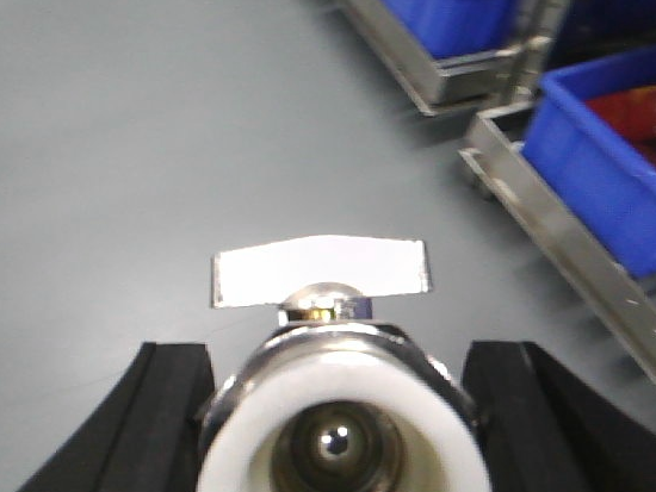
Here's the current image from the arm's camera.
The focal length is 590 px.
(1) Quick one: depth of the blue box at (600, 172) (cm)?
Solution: It's about 104.2 cm away.
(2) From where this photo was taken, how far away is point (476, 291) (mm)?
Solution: The camera is 1317 mm from point (476, 291).
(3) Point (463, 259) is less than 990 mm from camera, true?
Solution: nope
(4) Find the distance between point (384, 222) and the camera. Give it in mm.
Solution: It's 1409 mm away.
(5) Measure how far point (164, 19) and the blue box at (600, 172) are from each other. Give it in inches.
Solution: roughly 55.7 in
